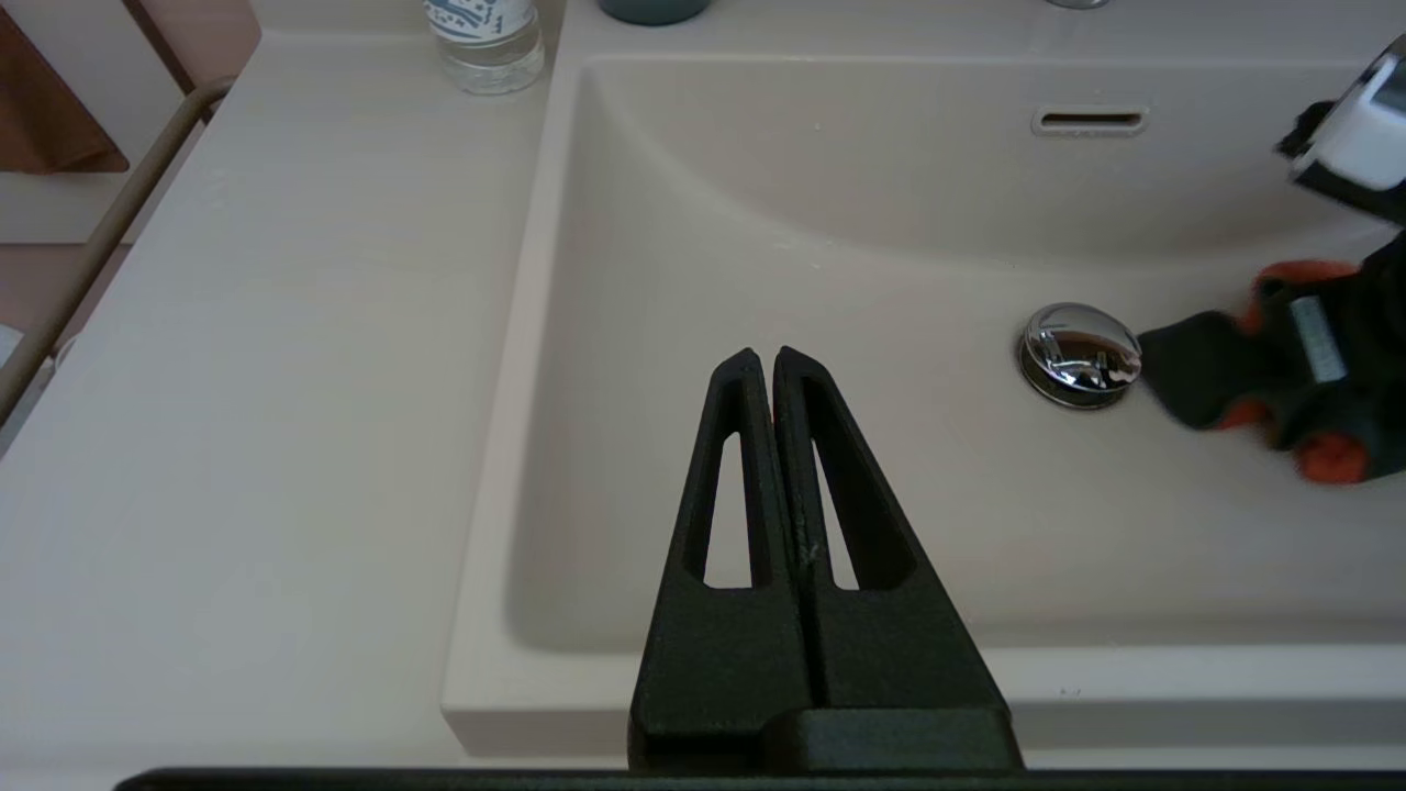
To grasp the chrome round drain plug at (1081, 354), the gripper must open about 7.0 cm.
